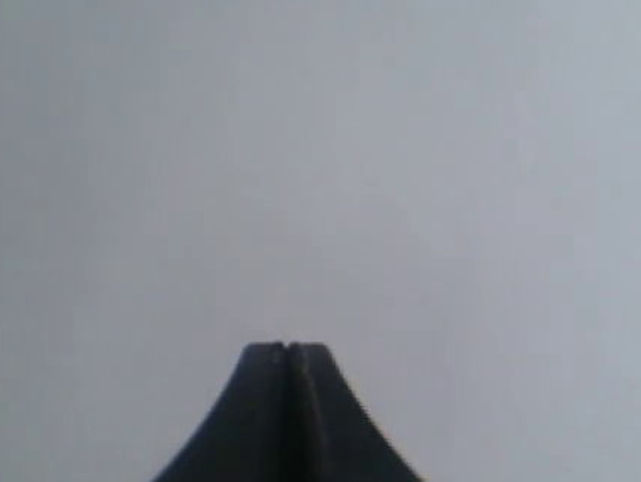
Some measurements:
Report the depth value at pixel 6,127. Roughly is fine.
roughly 0.47 meters
From this vantage point, how far off is pixel 134,297? Roughly is fine.
roughly 0.48 meters
distance from camera to pixel 564,3? Roughly is fine.
roughly 0.48 meters
